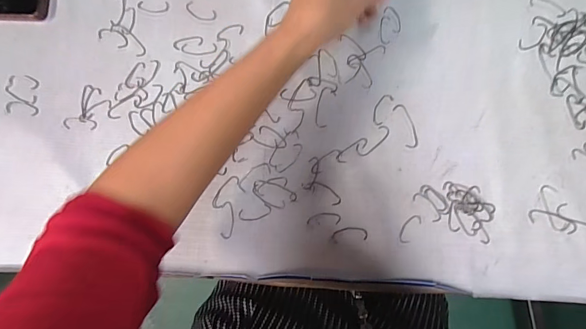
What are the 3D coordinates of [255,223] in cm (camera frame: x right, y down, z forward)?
(-3.9, 6.4, 38.6)

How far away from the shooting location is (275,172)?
1.286ft

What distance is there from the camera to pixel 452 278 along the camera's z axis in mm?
351

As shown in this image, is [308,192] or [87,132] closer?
[308,192]

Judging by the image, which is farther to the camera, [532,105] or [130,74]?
[130,74]

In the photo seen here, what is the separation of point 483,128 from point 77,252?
0.376 m

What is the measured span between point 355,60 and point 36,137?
1.234 feet

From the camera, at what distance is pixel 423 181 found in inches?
14.55

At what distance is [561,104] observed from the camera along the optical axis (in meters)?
0.360

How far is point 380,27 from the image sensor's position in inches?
15.69

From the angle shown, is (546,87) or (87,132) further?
(87,132)

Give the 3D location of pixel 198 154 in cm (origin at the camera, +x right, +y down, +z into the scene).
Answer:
(-7.1, -0.8, 27.6)

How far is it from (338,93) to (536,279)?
11.19 inches

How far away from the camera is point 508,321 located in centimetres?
108.3

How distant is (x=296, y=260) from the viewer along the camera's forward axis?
37.3 cm

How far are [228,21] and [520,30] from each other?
0.331m

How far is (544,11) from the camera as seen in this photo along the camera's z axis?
37.6 centimetres

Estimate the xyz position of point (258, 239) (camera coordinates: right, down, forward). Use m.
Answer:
(-0.035, 0.081, 0.383)

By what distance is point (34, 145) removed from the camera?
1.420 feet

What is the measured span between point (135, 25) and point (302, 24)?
10.09 inches

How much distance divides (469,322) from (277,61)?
1.167 meters
